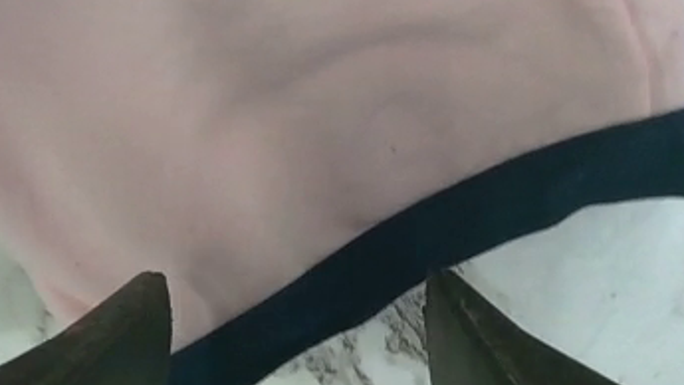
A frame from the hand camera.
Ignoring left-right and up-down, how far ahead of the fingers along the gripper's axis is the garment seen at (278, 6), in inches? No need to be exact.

Looks like 2 inches.

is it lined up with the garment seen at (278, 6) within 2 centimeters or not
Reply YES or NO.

NO

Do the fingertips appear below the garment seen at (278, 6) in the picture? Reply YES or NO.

YES.

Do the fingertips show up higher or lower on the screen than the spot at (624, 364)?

The fingertips are higher in the picture.

